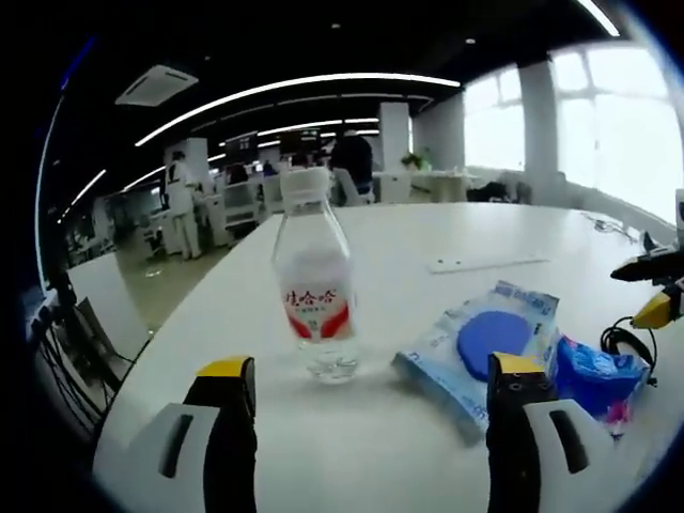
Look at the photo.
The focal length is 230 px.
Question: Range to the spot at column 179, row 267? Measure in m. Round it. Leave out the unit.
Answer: 2.4

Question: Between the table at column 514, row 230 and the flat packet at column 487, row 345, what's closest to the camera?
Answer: flat packet

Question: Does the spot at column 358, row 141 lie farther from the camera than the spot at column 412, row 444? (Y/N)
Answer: Y.

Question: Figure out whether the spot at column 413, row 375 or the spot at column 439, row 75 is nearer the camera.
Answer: spot at column 413, row 375

